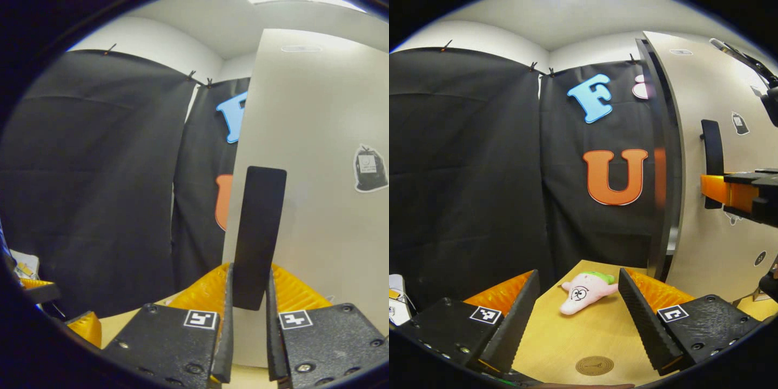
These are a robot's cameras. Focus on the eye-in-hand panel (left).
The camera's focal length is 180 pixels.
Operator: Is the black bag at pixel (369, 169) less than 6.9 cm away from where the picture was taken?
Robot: no
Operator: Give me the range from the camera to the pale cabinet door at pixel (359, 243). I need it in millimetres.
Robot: 101 mm
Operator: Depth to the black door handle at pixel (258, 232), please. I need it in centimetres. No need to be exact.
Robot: 12 cm
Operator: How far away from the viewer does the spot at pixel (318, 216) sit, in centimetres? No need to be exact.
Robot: 13 cm
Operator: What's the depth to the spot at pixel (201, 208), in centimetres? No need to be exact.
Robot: 85 cm
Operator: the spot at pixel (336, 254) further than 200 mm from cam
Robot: no
